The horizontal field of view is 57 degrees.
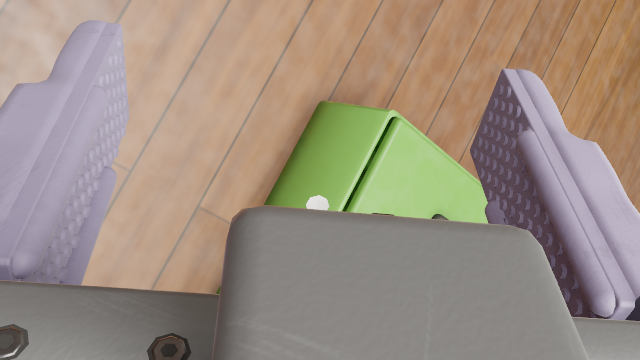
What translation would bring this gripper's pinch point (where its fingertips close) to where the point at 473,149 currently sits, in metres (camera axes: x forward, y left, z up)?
(0.009, -0.045, -0.015)

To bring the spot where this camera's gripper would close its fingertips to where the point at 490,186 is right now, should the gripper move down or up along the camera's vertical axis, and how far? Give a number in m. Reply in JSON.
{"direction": "down", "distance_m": 0.025}

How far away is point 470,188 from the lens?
1045 millimetres

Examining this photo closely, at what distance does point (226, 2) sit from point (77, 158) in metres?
0.901

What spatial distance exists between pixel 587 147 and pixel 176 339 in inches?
3.92

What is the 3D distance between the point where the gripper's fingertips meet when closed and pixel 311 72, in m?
0.931

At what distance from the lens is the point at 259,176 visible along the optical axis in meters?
1.051

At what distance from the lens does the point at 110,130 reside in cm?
13.7

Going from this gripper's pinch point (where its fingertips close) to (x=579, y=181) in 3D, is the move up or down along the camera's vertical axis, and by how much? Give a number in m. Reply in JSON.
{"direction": "down", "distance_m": 0.023}

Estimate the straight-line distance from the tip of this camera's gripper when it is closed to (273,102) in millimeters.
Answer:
893

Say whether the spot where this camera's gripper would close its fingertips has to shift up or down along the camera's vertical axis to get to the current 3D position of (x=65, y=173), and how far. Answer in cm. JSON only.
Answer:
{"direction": "down", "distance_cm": 2.2}

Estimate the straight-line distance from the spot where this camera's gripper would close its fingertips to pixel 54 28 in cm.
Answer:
78.0

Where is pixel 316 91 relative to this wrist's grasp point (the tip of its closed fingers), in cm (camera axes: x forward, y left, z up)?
(92.9, 0.4, 13.9)

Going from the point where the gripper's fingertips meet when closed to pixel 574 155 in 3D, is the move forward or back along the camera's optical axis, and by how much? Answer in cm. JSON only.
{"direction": "back", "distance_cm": 3.1}

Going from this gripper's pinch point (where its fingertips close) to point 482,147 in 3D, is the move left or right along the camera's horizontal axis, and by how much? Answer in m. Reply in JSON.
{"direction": "right", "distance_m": 0.046}

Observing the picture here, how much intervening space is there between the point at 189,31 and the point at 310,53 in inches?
9.08

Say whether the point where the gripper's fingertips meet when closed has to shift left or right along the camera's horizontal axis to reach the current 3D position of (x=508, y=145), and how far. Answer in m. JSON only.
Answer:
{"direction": "right", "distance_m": 0.048}

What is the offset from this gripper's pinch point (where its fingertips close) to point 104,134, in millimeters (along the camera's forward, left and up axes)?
(-25, 46, -13)

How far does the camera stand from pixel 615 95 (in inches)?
65.16

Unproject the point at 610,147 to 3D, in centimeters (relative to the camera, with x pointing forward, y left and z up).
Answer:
(169.1, -83.0, 9.3)
